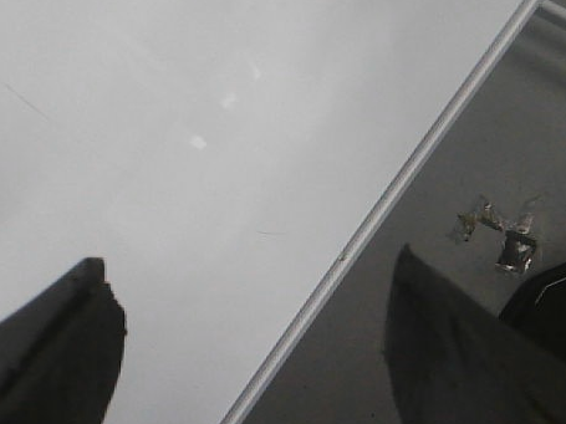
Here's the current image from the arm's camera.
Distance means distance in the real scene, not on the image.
Going straight from the point at (366, 358) to the point at (351, 381) covers 5 cm.
Checking the point at (443, 116) against the point at (351, 381), the farther from the camera turns out to be the point at (351, 381).
Checking the point at (366, 358) against the point at (212, 250), the farther from the camera turns out to be the point at (366, 358).
In this image, the depth of the point at (351, 25) is roughly 37 cm.
The point at (37, 4) appears at a camera distance of 25 cm.
The z-distance from the camera to the point at (413, 50) is 41 cm.
